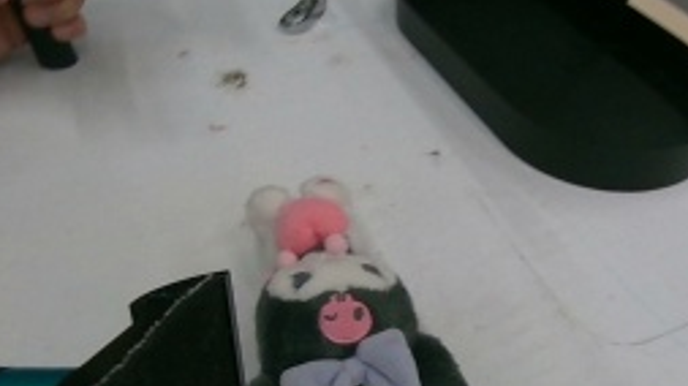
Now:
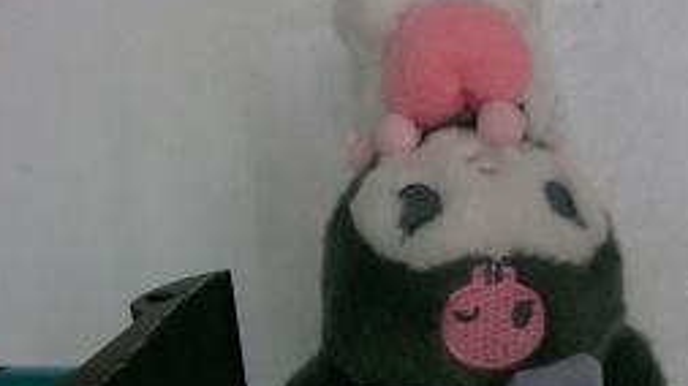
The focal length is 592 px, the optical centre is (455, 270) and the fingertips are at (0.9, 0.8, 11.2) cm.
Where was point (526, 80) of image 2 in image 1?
[345, 224]
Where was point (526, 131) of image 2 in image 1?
[350, 247]
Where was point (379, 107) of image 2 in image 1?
[275, 250]
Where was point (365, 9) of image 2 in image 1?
[262, 210]
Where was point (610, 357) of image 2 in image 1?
[416, 343]
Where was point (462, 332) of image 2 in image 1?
[330, 325]
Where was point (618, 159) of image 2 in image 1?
[417, 274]
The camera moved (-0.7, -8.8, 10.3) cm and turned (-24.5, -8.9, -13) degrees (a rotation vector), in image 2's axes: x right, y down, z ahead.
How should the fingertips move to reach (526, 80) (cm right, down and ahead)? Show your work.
Match in image 1: (345, 224)
Lens distortion: small
With the camera's turn undone = (345, 224) rotated by (24.5, 8.9, 13) degrees = (476, -70)
Disparity in y = -70 - 80 = -150 px
Pixels from centre = -70 - 270 = -340 px
Depth = (focal length * move down - pixels from centre * move ahead) / disparity = (592 * (-8.8) - (-340) * 10.3) / (-150) = (-5209.6 - (-3502)) / (-150) = -1707.6 / (-150) = 11.4 cm
Right of the camera = (x - centre x) * depth / focal length = (526 - 455) * 11.4 / 592 = 1.4 cm
Down from the camera = (y - centre y) * depth / focal length = (80 - 270) * 11.4 / 592 = -3.7 cm
From the fingertips = (right, down, depth) - fingertips = (1.4, -3.7, 11.4) - (0.9, 0.8, 11.2) = (0.5, -4.5, 0.2) cm
Is that point where the fingertips would close? no
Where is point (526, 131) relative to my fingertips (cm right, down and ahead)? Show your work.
Match in image 1: (350, 247)
Lens distortion: small
With the camera's turn undone = (350, 247) rotated by (24.5, 8.9, 13) degrees = (476, -40)
Disparity in y = -40 - 131 = -171 px
Pixels from centre = -40 - 270 = -310 px
Depth = (focal length * move down - pixels from centre * move ahead) / disparity = (592 * (-8.8) - (-310) * 10.3) / (-171) = (-5209.6 - (-3193)) / (-171) = -2016.6 / (-171) = 11.8 cm
Right of the camera = (x - centre x) * depth / focal length = (526 - 455) * 11.8 / 592 = 1.4 cm
Down from the camera = (y - centre y) * depth / focal length = (131 - 270) * 11.8 / 592 = -2.8 cm
From the fingertips = (right, down, depth) - fingertips = (1.4, -2.8, 11.8) - (0.9, 0.8, 11.2) = (0.5, -3.6, 0.6) cm
Is that point where the fingertips would close? no
